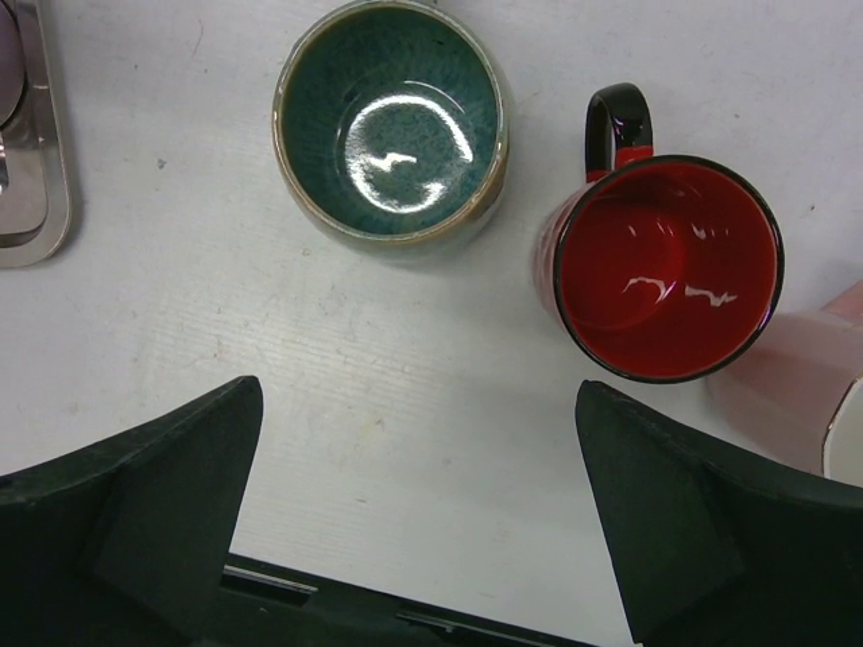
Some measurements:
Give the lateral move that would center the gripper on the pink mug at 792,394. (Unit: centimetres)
Right 14.7 centimetres
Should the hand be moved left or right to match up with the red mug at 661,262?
Right
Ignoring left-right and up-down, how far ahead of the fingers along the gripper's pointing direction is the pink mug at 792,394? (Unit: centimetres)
3.0 centimetres
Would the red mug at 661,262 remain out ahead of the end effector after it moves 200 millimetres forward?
No
